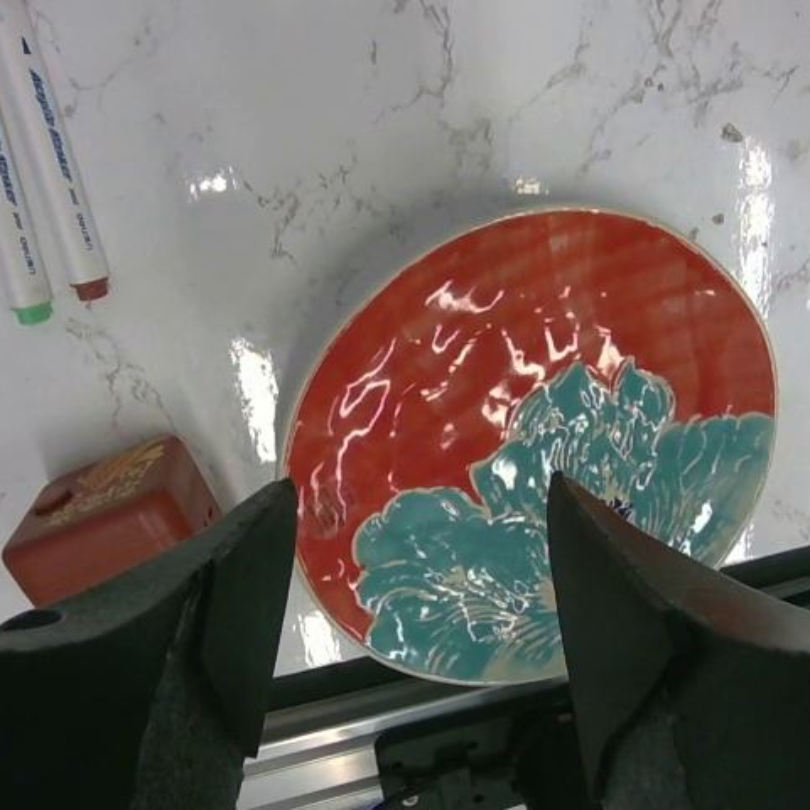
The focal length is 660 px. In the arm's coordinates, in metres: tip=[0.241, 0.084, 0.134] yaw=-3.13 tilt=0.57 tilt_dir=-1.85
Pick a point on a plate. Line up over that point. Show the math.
Plate: pixel (572, 341)
Going straight down, the gripper lands at: (372, 367)
Offset right in the picture ≈ 0.084 m
Offset up in the picture ≈ 0.002 m
Picture right, in the arm's axes = (cos(yaw), sin(yaw)) = (cos(-3.13), sin(-3.13)) = (-1.000, -0.012)
Picture up, in the arm's axes = (-sin(yaw), cos(yaw)) = (0.012, -1.000)
Move = offset right × picture right + offset up × picture up = 0.084 × (-1.000, -0.012) + 0.002 × (0.012, -1.000) = (-0.084, -0.003) m
New position = tip + move = (0.241, 0.084) + (-0.084, -0.003) = (0.157, 0.081) m
Distance to move = √((-0.084)² + (-0.003)²) = 0.084 m
Lined up to begin with (within 0.02 m)? 0.084 ≥ 0.02, so no
